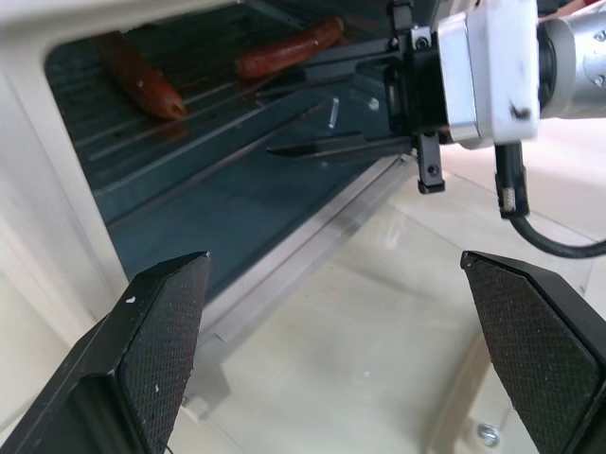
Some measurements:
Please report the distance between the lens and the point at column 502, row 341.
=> 8.3 cm
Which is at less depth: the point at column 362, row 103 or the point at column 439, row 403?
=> The point at column 439, row 403
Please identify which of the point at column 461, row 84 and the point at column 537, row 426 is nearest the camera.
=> The point at column 537, row 426
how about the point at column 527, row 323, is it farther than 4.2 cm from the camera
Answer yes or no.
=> Yes
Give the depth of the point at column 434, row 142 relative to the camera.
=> 17.8 cm
